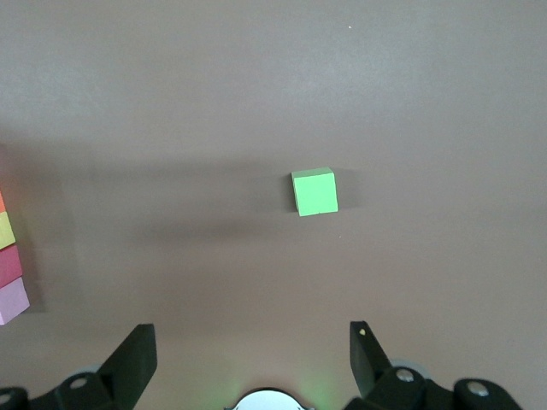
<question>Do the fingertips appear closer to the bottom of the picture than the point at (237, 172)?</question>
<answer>yes</answer>
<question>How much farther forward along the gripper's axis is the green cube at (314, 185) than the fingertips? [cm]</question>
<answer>about 33.3 centimetres</answer>
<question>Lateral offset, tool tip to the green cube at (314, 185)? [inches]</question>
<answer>2.8 inches to the right</answer>
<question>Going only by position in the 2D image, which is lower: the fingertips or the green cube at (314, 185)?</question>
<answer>the fingertips</answer>
